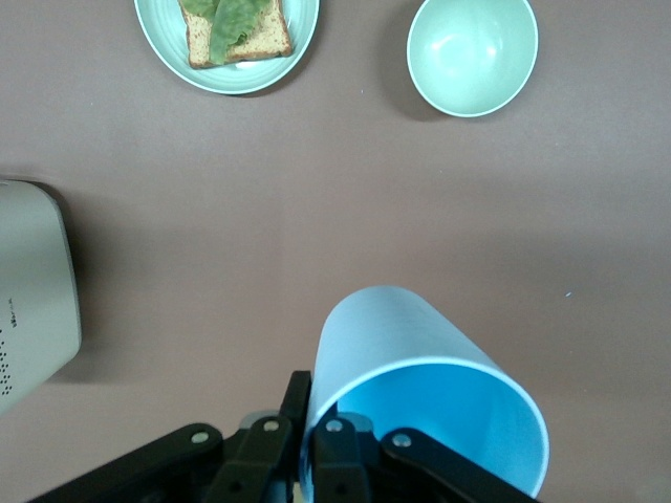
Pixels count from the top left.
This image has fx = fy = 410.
Along the camera's viewing axis, the surface at (566, 437) is 610 millimeters out.
Taking depth into account, the surface at (273, 407) and the surface at (440, 327) are 507 millimeters apart.
The vector from the surface at (418, 260) to the toaster seen at (31, 300) has a length of 457 millimeters.
Of the surface at (458, 171) and the surface at (346, 400), the more remote from the camera is the surface at (458, 171).
From the lens, the toaster seen at (31, 300) is about 449 millimeters away.
In this image, the depth of the surface at (418, 260) is roughly 534 millimeters.
